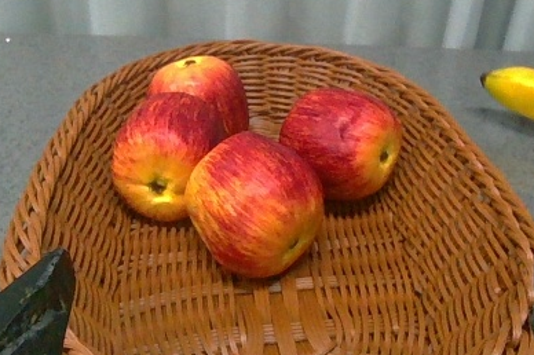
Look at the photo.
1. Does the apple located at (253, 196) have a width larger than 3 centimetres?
Yep
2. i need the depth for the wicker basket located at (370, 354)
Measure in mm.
Roughly 249 millimetres from the viewpoint.
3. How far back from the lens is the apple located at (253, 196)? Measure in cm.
It's about 25.8 centimetres away.
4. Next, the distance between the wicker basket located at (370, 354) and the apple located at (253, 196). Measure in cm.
Roughly 8.9 centimetres.
